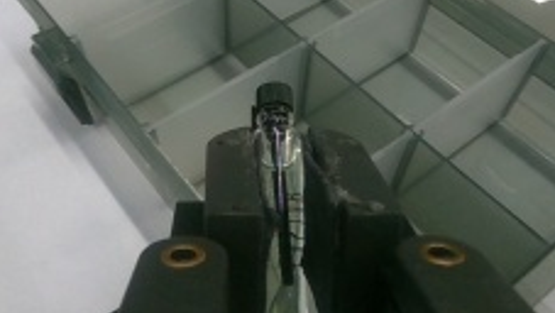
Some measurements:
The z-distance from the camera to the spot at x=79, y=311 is 16 centimeters.
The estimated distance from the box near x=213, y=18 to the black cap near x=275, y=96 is 11 centimeters.
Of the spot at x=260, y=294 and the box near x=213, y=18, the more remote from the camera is the box near x=213, y=18.
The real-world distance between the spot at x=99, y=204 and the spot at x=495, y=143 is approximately 15 centimeters.
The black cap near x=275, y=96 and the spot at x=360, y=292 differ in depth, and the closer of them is the spot at x=360, y=292.
